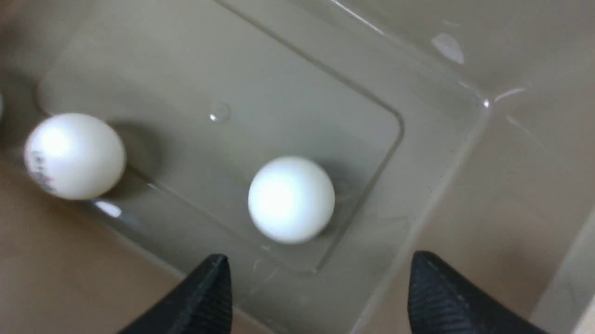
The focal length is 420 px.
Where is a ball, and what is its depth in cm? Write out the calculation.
Location: (75, 152)
Endpoints: (75, 113), (75, 199)
Span in pixels = 199 − 113 = 86 px
True span ≈ 3.8 cm
Distance = focal length × true span ÷ span in pixels = 420 × 3.8 ÷ 86 = 18.6 cm
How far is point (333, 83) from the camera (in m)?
0.223
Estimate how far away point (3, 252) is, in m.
0.150
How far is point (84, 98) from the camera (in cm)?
22.0
